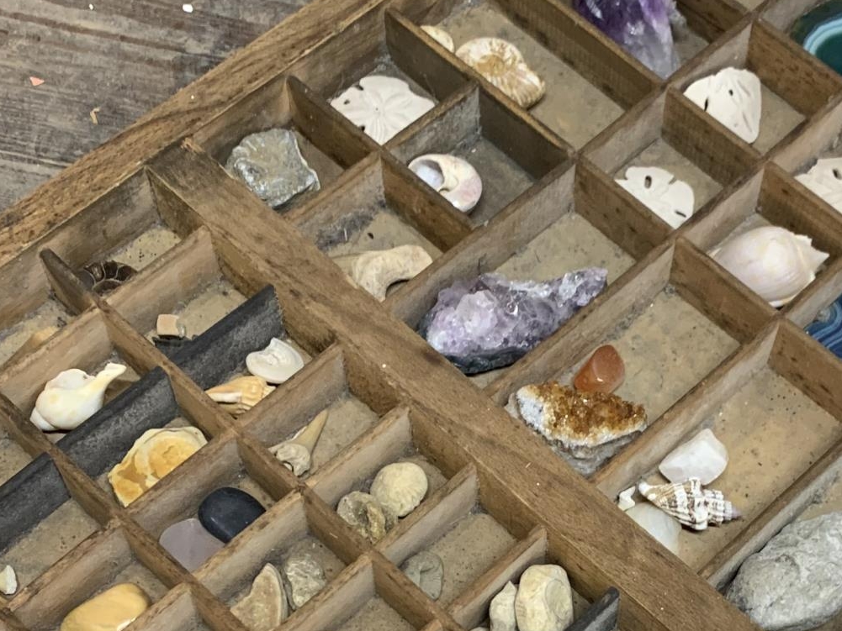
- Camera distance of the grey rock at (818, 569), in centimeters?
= 65.0
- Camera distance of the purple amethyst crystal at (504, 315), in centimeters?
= 68.1
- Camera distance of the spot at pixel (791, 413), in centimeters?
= 69.1
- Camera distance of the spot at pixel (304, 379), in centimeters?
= 66.0
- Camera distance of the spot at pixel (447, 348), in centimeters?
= 67.7
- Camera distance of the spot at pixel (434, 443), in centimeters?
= 66.5
